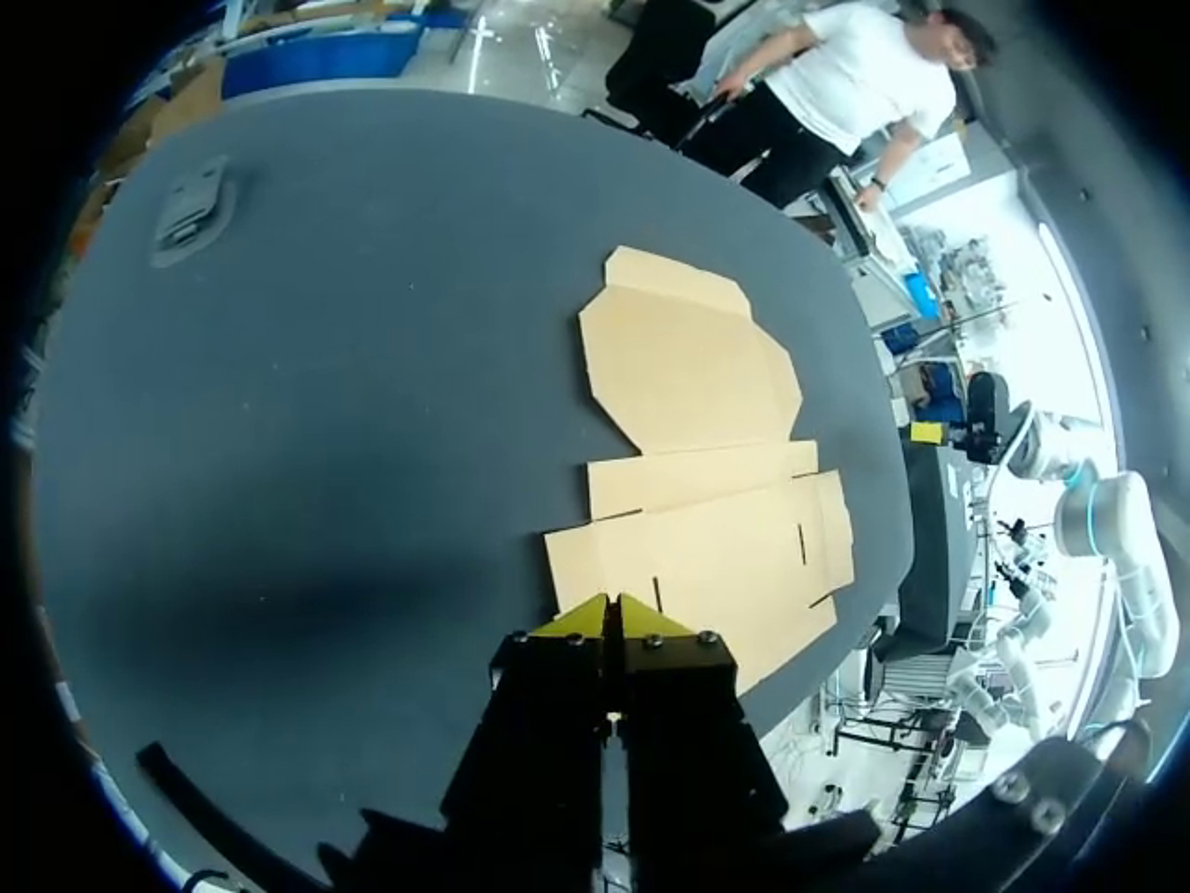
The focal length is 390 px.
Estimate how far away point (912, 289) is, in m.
1.33
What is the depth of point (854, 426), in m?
0.50
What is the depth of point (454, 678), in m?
0.18
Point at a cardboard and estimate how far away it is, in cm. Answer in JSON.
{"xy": [672, 479], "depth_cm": 28.7}
